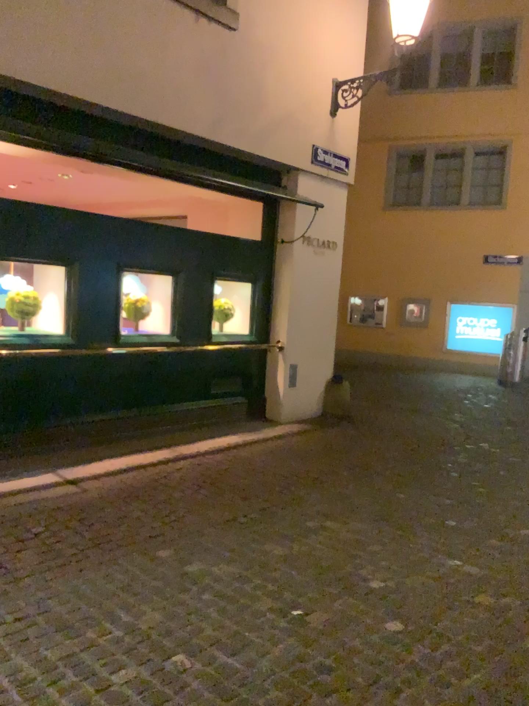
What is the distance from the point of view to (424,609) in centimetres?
298

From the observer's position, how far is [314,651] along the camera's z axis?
2582mm

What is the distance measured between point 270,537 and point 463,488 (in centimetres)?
197

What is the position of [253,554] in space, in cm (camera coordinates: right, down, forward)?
(-6, 125, 355)

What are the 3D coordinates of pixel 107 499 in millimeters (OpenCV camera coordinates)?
(-1141, 1124, 4324)

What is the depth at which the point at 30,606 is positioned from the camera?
2.86m

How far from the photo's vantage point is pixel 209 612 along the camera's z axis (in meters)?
2.87

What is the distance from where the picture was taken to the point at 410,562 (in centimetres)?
352

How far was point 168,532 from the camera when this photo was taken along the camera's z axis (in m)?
3.82

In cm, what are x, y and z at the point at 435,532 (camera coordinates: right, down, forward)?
(116, 126, 400)

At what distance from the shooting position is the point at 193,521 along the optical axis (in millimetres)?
4031

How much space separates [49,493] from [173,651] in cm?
214

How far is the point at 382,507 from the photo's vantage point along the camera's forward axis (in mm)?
4449

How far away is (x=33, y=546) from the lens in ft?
11.5
